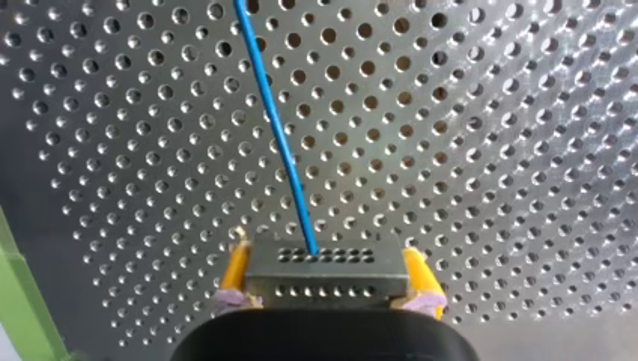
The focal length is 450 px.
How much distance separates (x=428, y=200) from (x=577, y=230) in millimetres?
100

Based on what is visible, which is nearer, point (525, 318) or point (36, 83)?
point (36, 83)

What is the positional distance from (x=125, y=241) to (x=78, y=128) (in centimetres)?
8.4

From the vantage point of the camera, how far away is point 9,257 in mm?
330

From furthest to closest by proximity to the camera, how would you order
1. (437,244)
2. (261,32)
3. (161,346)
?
(161,346), (437,244), (261,32)

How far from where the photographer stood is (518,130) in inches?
10.71

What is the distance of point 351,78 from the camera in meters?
0.26

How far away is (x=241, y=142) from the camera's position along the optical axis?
0.28 m

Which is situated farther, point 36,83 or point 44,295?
point 44,295

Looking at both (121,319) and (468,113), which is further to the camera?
(121,319)

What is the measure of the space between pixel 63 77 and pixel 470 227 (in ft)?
0.89

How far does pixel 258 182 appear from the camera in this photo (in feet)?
0.97

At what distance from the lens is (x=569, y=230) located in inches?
11.88

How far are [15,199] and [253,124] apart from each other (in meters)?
0.17

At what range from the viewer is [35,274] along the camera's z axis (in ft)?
1.10

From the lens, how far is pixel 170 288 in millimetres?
339

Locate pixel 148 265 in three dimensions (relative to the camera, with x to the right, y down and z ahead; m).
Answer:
(-0.124, 0.052, 0.327)

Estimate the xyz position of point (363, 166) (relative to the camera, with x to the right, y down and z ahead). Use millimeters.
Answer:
(27, -17, 286)

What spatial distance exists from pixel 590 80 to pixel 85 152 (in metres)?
0.31

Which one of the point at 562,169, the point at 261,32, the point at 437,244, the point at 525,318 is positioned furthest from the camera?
the point at 525,318

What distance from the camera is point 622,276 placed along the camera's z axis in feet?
1.03

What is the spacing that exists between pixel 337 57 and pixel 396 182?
87mm

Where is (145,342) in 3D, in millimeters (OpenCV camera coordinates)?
(-140, 118, 362)
